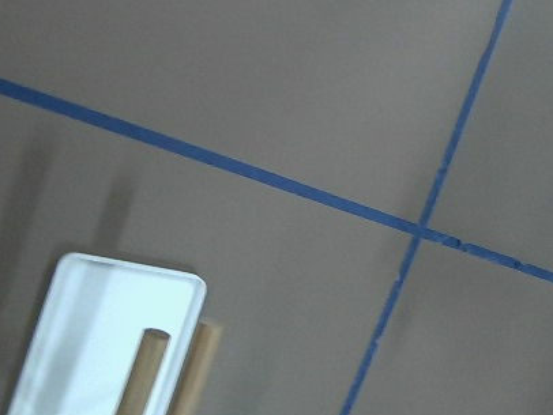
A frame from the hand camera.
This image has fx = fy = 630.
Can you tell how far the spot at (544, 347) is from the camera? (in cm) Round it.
66 cm.
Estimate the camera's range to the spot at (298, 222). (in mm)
503 mm.
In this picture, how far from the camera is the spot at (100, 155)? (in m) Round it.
0.43 m.
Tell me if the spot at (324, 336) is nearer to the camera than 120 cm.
Yes.
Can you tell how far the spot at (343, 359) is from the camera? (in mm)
554 mm.
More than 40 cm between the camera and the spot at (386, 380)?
Yes.
